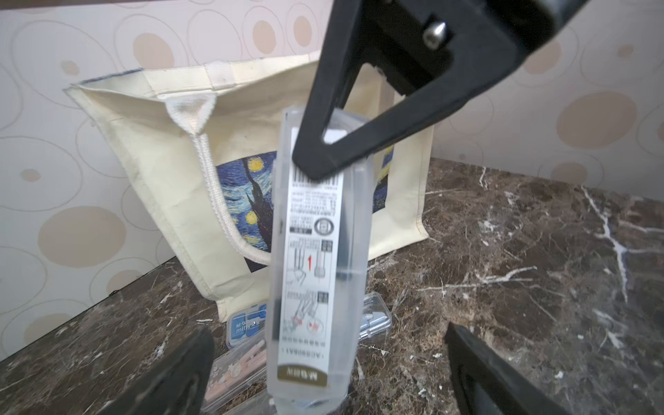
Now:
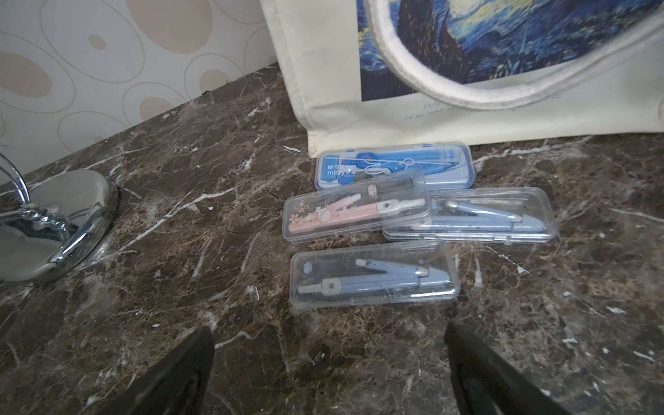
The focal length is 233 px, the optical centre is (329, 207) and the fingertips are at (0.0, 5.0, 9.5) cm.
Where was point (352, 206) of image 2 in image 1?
[258, 352]
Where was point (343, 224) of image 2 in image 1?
[253, 371]
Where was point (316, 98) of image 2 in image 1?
[217, 280]
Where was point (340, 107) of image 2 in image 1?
[237, 279]
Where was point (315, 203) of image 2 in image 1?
[227, 362]
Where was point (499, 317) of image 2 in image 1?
[380, 397]
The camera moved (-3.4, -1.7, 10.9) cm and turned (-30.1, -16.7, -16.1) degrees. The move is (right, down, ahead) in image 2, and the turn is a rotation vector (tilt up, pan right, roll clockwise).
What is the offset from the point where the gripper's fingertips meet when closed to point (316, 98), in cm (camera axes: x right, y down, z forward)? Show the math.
Same point in image 1: (217, 280)
Lens distortion: small, but non-square pixels can throw off triangulation
Depth ≈ 21.2 cm
Right of the camera ≈ -1.2 cm
Down from the camera ≈ -9.2 cm
From the fingertips = (right, down, depth) − fingertips = (-1.2, -9.2, 21.2) − (0.0, 5.0, 9.5) = (-1.2, -14.2, 11.7) cm
Would closing now pinch that exact spot? no
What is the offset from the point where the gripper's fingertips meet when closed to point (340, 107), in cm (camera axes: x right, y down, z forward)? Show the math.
Same point in image 1: (237, 279)
Lens distortion: small, but non-square pixels can throw off triangulation
Depth ≈ 22.0 cm
Right of the camera ≈ 1.0 cm
Down from the camera ≈ -8.9 cm
From the fingertips = (right, down, depth) − fingertips = (1.0, -8.9, 22.0) − (0.0, 5.0, 9.5) = (1.0, -13.9, 12.5) cm
Would closing now pinch that exact spot? no
